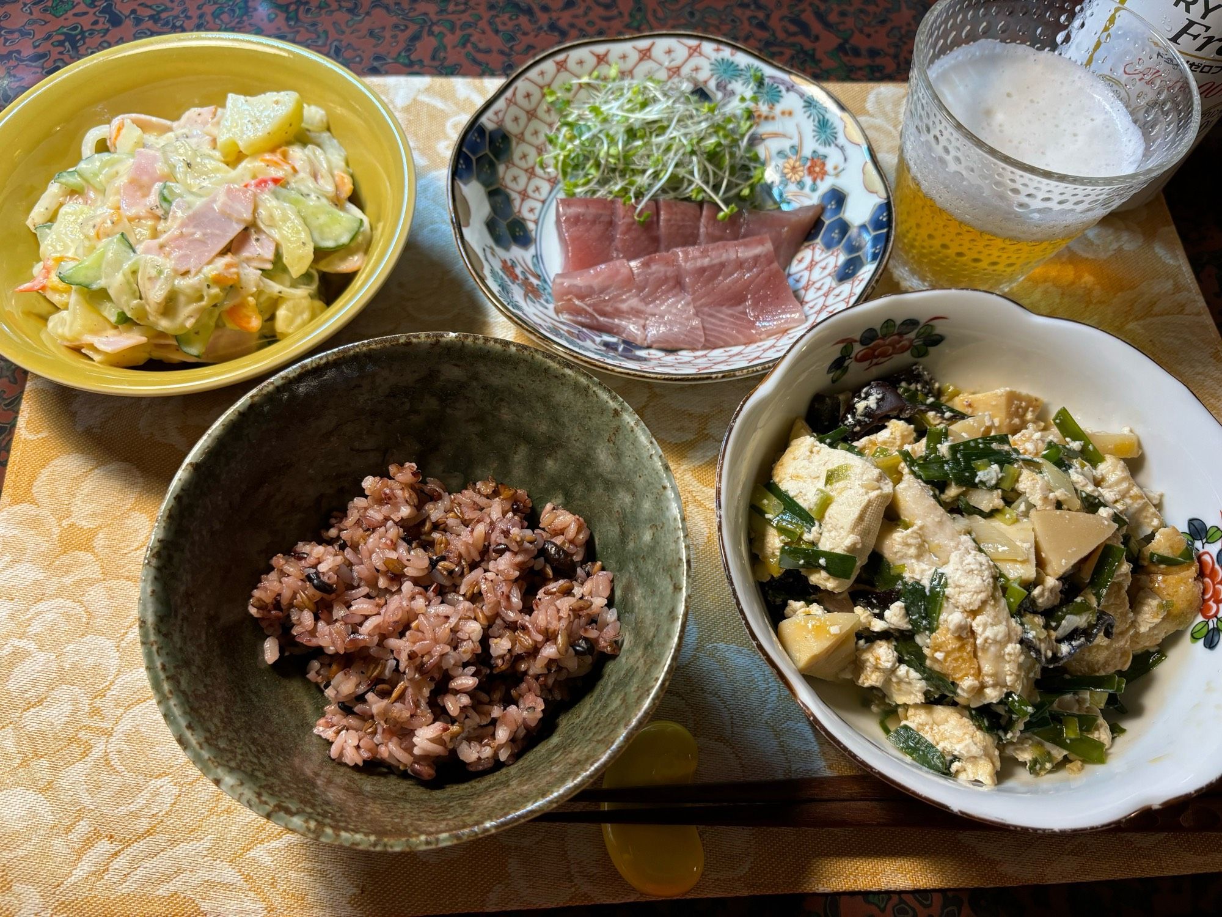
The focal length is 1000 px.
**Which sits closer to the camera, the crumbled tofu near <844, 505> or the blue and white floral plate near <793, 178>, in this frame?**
The crumbled tofu.

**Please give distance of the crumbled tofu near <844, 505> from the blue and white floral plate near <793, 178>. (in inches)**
Approximately 7.3 inches.

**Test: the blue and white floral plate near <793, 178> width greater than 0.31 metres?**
Nope.

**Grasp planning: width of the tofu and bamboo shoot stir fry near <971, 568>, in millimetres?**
Approximately 111 millimetres.

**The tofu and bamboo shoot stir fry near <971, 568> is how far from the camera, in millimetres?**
Approximately 249 millimetres.

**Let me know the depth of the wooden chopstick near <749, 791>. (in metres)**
Approximately 0.278 metres.

